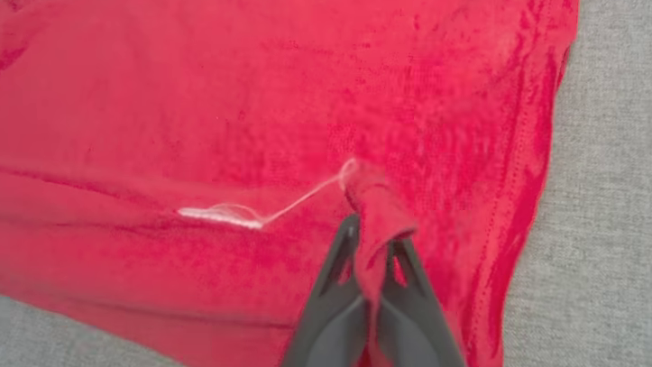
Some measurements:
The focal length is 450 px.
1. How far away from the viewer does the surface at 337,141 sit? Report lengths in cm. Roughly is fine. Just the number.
20
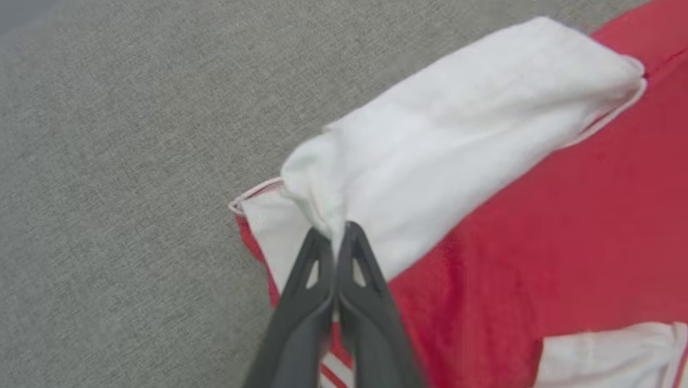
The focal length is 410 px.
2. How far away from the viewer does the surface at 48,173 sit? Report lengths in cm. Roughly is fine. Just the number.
20
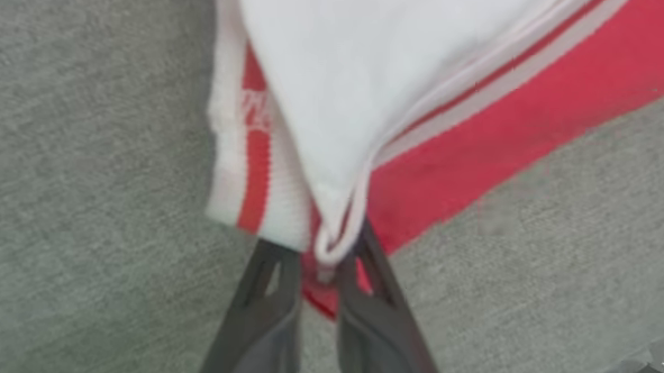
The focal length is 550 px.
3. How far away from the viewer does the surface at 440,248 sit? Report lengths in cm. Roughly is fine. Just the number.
13
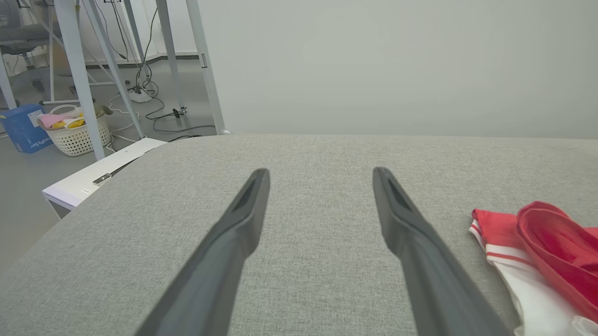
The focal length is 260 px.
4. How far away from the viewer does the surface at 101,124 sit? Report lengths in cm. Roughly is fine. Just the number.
124
